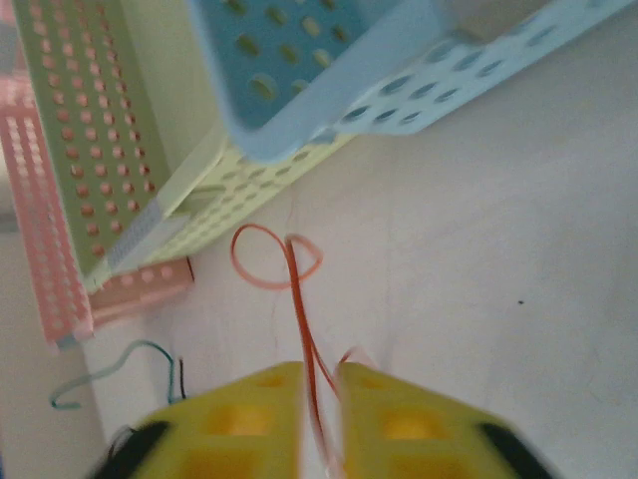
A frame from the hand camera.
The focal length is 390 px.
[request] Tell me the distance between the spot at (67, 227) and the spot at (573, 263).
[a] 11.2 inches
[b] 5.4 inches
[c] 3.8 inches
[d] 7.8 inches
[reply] [a]
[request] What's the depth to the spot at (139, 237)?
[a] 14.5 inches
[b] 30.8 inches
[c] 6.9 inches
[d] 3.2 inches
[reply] [c]
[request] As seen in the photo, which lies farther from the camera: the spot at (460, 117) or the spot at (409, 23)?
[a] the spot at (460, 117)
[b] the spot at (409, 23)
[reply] [a]
